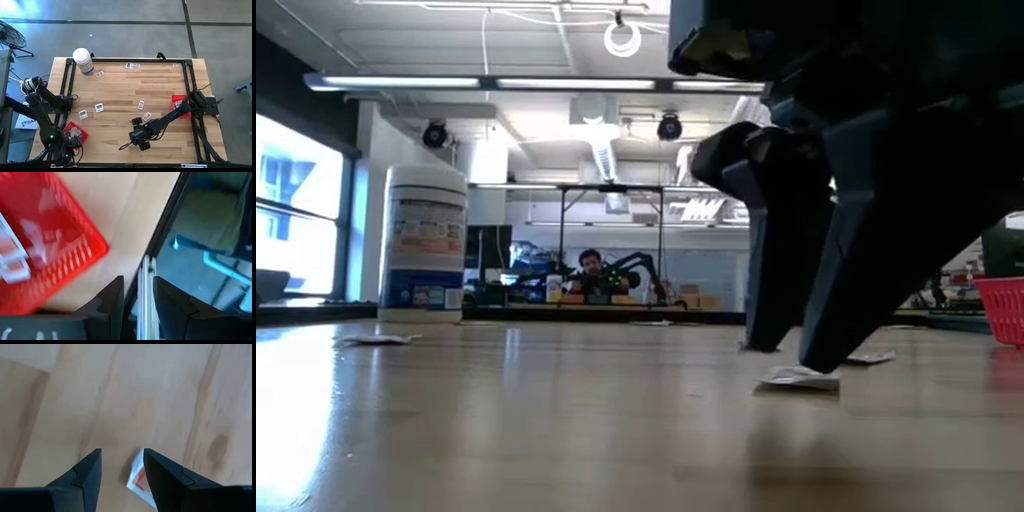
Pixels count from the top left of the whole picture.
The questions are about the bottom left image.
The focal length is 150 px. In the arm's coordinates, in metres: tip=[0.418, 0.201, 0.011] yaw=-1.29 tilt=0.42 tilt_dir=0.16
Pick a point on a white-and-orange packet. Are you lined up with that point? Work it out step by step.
White-and-orange packet: at (138, 480)
Where the gripper would land: (122, 451)
Error right in the picture: about 0.014 m
Error up in the picture: about -0.024 m
Picture right, in the arm's axes = (cos(yaw), sin(yaw)) = (cos(-1.29), sin(-1.29)) = (0.277, -0.961)
Picture up, in the arm's axes = (-sin(yaw), cos(yaw)) = (0.961, 0.277)
Move = error right * picture right + error up * picture up = 0.014 * (0.277, -0.961) + (-0.024) * (0.961, 0.277) = (-0.019, -0.020) m
Goal = tip + move = (0.418, 0.201) + (-0.019, -0.020) = (0.399, 0.181) m
Distance to move = sqrt((-0.019)^2 + (-0.020)^2) = 0.028 m
Lined up (within 0.02 m)? 0.028 >= 0.02, so no
